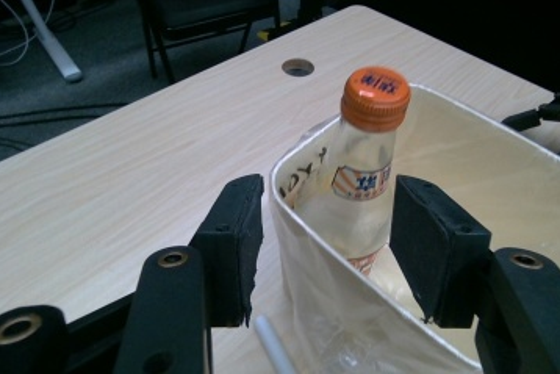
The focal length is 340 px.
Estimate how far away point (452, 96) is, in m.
0.494
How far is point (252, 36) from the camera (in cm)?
175.5
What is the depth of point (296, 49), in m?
0.552
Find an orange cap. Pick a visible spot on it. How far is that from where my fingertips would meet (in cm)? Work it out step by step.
Where the fingertips would meet: pixel (329, 208), depth ~ 11.4 cm
Orange cap: pixel (377, 89), depth ~ 14.3 cm
Forward = object depth - fingertip depth = 14.3 - 11.4 = 2.9 cm
Right of the fingertips ~ 2.3 cm
Down from the fingertips ~ -4.8 cm
Total distance = sqrt(forward**2 + right**2 + down**2) = sqrt(2.9**2 + 2.3**2 + (-4.8)**2) = 6.1 cm
